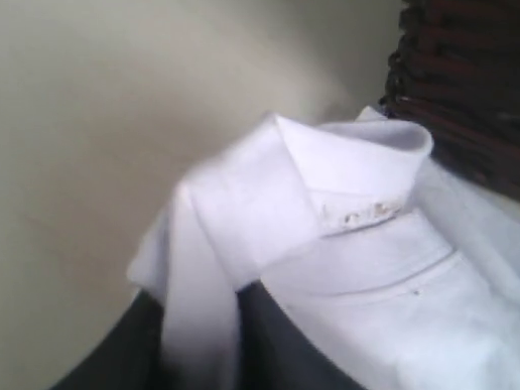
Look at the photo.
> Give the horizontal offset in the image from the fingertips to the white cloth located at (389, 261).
My estimate is 76 millimetres right.
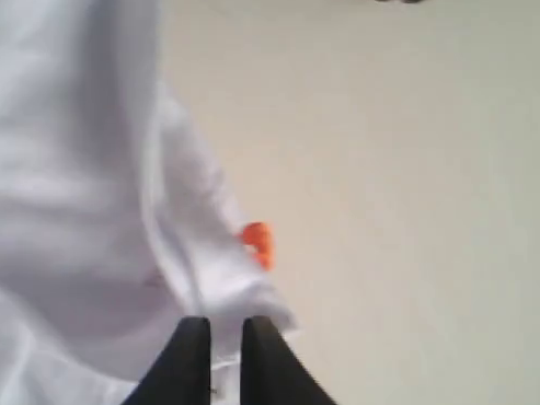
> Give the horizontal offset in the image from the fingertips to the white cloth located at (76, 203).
My estimate is 51 millimetres left.
